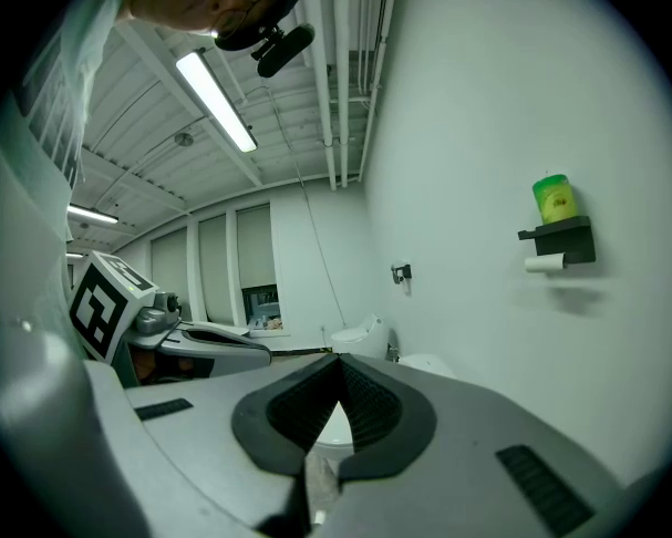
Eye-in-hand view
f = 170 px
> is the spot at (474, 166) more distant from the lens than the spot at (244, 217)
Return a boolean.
False
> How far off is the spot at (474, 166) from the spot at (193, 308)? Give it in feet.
13.9 feet.
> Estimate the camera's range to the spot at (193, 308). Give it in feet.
8.9 feet.
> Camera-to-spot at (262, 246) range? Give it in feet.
9.5 feet.
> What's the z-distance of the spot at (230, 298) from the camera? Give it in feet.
9.2 feet.
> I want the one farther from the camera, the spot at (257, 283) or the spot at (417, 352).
The spot at (257, 283).
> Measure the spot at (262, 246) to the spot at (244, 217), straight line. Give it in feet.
2.5 feet.
